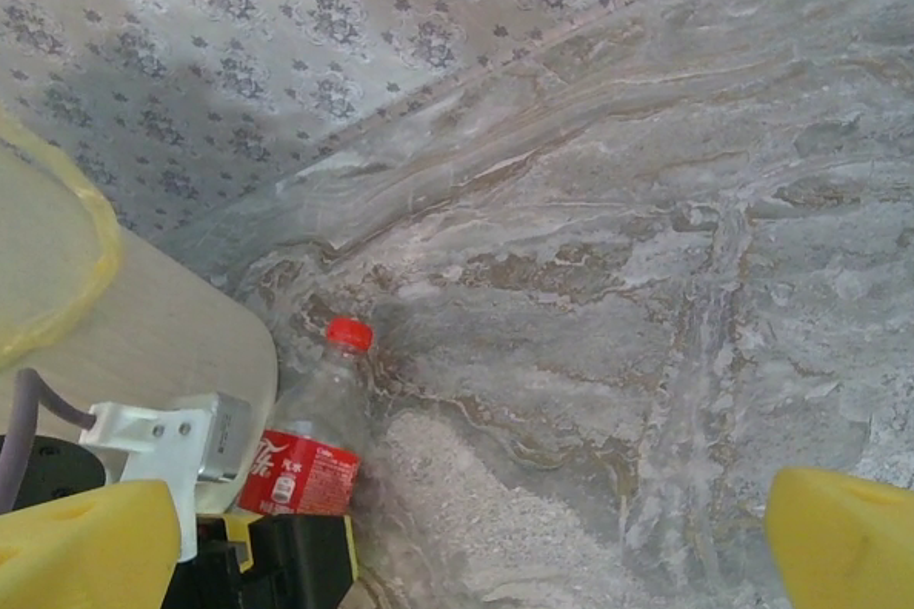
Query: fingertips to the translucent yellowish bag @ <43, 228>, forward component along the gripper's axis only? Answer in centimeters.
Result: Around 24.5 centimeters
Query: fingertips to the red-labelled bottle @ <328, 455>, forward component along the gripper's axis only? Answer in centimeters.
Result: Around 20.9 centimeters
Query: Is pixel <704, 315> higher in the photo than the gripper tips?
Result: Yes
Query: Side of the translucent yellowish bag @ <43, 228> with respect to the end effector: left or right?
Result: Left
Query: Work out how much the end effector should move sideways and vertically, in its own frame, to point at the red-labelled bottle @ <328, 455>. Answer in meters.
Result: Left by 0.082 meters, then down by 0.178 meters
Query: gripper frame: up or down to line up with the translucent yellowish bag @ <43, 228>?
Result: Down
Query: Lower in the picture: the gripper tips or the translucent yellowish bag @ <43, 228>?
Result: The gripper tips
